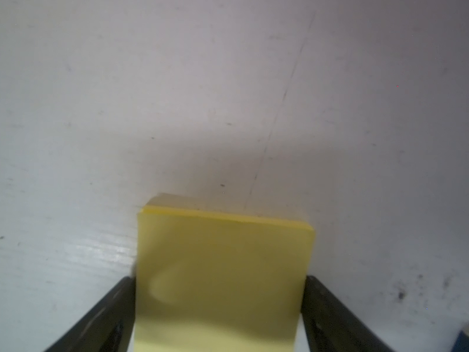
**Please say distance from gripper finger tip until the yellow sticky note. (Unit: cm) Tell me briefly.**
My estimate: 2.6 cm.

